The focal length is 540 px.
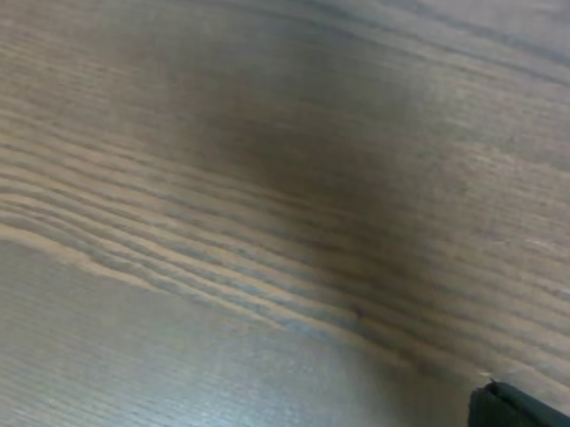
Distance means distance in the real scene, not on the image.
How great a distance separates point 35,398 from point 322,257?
0.627 ft

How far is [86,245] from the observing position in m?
0.32

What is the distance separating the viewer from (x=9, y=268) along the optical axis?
0.31 meters

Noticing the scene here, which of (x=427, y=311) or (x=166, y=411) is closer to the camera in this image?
(x=166, y=411)

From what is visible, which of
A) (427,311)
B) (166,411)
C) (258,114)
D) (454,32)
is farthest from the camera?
(454,32)

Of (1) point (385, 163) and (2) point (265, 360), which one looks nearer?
(2) point (265, 360)

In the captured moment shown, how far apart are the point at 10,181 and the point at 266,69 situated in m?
0.18

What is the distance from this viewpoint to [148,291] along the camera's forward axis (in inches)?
12.43

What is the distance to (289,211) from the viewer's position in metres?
0.33

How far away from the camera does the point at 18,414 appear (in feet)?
0.96

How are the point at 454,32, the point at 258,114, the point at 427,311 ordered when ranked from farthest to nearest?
the point at 454,32 > the point at 258,114 > the point at 427,311

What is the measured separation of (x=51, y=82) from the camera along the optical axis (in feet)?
1.13

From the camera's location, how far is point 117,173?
0.33 m

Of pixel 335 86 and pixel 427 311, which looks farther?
pixel 335 86

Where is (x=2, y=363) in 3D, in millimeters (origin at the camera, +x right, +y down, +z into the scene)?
(-170, 91, 299)

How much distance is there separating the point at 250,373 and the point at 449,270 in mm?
133

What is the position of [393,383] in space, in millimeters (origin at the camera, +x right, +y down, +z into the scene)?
(61, 97, 314)

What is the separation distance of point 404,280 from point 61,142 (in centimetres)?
23.3

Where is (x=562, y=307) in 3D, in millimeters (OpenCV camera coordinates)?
(159, 55, 332)

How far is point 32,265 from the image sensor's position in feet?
1.03

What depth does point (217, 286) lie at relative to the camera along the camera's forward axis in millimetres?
320

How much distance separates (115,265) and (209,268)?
2.28 inches
